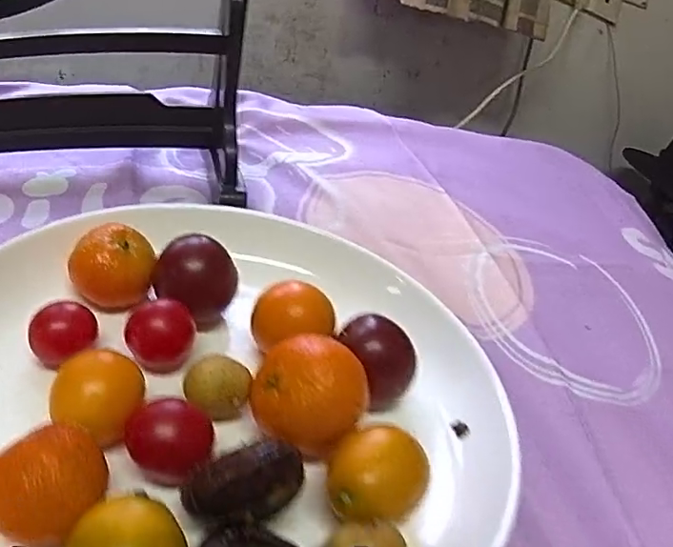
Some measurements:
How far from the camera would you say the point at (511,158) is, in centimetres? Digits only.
55.3

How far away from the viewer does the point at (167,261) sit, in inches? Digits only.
10.2

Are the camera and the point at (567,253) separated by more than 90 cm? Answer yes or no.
no

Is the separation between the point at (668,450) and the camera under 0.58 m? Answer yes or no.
yes

